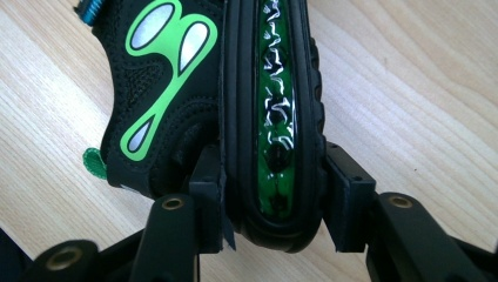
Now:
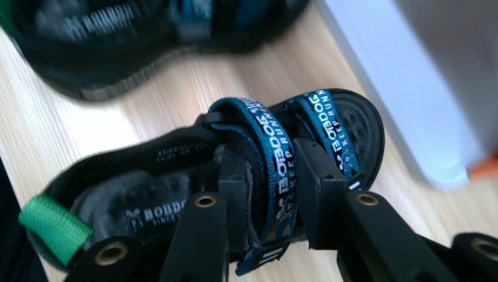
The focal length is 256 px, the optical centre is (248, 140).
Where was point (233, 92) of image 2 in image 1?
out of view
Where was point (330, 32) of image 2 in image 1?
out of view
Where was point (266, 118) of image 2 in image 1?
out of view
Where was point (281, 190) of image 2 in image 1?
moved
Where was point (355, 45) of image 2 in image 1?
out of view
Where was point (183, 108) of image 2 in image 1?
out of view
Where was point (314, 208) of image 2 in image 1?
on the gripper
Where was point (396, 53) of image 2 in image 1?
out of view
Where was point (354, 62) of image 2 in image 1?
out of view
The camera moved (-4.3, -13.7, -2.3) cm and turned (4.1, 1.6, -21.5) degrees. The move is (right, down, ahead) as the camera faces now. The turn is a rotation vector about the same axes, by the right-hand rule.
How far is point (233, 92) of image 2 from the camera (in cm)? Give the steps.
In image 1: out of view, so can't triangulate
Depth by eye ~ 18.9 cm
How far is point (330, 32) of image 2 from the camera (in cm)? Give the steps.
In image 1: out of view, so can't triangulate
Depth by eye ~ 20.4 cm
